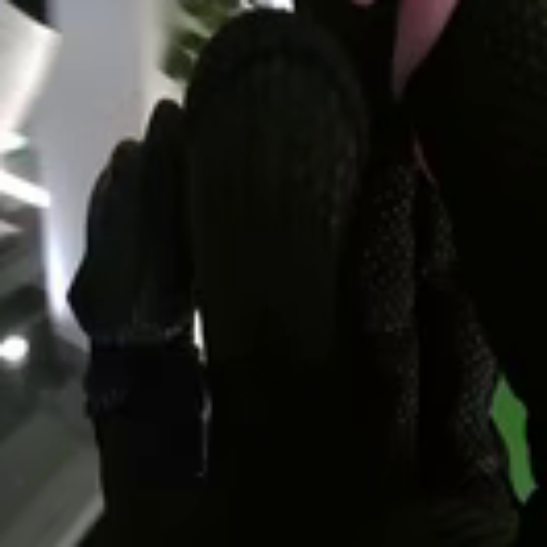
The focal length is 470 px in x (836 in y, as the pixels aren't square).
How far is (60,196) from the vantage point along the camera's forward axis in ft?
10.686

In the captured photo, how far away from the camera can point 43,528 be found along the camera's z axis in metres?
2.787

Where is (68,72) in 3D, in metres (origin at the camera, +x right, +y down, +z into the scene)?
(-1.301, -0.724, 3.005)

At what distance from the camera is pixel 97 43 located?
9.385 ft

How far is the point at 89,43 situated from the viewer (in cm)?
288.7

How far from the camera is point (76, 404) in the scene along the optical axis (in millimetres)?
3412

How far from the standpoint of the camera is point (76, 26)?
2.902 metres

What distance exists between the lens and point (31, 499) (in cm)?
291.1

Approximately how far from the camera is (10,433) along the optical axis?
10.641 feet

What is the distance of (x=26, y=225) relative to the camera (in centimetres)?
402.4
